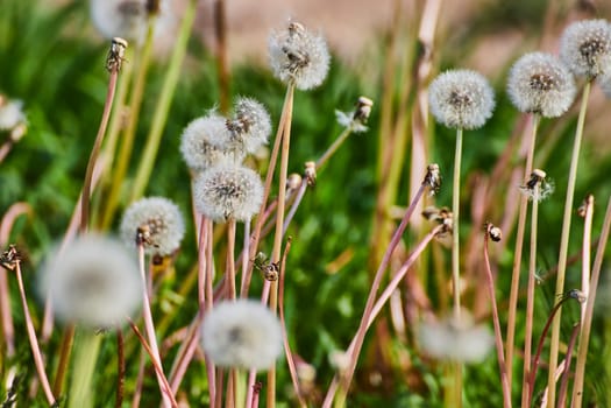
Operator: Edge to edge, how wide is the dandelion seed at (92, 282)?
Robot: The true width of the dandelion seed at (92, 282) is 4.7 centimeters.
